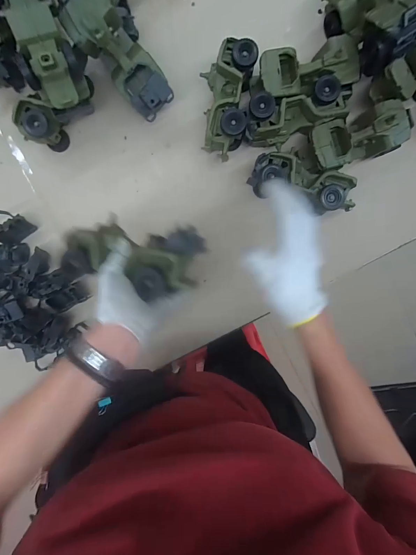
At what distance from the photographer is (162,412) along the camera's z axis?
13.44 inches

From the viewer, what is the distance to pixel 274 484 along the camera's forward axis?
0.205m

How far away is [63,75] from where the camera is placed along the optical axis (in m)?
0.400

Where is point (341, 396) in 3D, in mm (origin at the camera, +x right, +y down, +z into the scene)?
(165, 147, 327)

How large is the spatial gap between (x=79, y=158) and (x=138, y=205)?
0.492 ft

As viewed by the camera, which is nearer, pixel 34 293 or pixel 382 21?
pixel 382 21

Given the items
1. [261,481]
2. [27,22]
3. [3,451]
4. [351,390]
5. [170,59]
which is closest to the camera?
[261,481]

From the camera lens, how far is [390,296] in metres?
1.283

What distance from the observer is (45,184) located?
0.543 m

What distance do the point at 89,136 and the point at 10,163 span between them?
175 mm

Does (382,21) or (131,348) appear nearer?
(131,348)

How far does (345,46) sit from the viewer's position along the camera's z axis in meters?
0.449

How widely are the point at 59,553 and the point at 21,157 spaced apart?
24.81 inches

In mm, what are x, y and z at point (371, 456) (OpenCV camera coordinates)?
(187, 204, 302)

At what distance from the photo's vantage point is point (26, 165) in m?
0.541

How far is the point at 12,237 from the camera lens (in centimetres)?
52.7

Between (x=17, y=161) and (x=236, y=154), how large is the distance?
0.449 meters

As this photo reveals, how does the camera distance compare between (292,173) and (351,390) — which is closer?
(351,390)

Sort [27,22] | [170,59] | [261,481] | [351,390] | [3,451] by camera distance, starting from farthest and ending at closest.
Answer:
[170,59] → [27,22] → [351,390] → [3,451] → [261,481]

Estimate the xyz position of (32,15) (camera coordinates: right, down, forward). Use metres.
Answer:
(-0.254, -0.379, 0.382)

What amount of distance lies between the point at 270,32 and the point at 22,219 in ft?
2.042

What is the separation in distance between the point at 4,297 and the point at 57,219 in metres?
0.187

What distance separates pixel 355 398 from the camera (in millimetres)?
321
